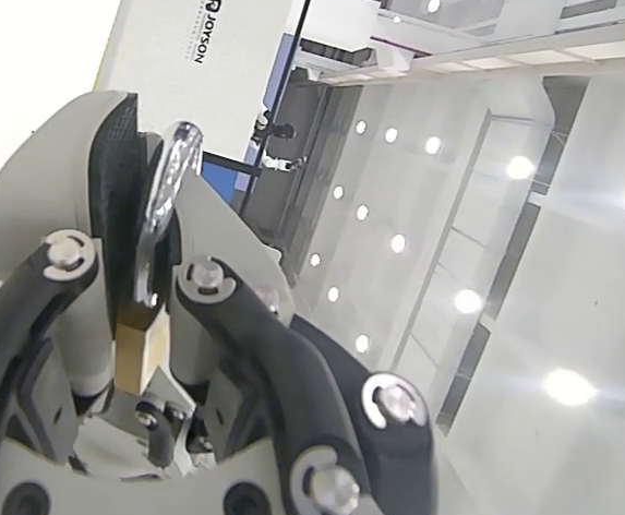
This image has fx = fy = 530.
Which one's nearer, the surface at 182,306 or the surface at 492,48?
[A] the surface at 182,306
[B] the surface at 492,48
A

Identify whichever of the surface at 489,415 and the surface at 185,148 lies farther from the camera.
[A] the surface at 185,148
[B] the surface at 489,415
B

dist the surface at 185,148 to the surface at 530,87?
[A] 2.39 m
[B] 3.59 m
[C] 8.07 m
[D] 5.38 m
D

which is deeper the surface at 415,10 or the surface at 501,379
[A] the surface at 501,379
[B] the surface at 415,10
B

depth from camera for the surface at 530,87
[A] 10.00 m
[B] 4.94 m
B

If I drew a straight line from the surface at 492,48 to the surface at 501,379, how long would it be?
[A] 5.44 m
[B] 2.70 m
B

